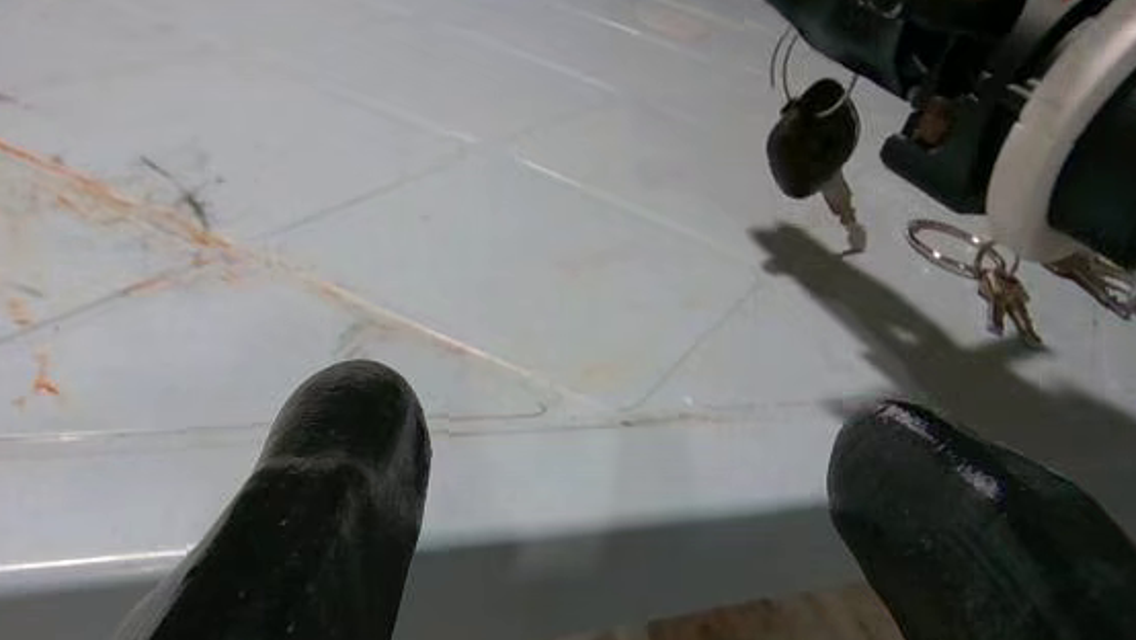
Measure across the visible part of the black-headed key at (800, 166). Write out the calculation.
Physical size: about 2.3 cm
Endpoints: (770, 167), (843, 165)
Apparent size = sqrt((843 - 770)^2 + (167 - 165)^2) = 73 px
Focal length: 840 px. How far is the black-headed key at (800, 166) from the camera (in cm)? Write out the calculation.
Distance = focal length * physical size / apparent size = 840 * 2.3 / 73 = 26.5 cm
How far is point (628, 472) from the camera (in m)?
0.198
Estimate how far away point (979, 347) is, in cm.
28.7
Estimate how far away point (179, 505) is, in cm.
16.0
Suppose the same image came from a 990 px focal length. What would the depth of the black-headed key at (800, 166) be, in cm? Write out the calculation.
Distance = focal length * physical size / apparent size = 990 * 2.3 / 73 = 31.2 cm
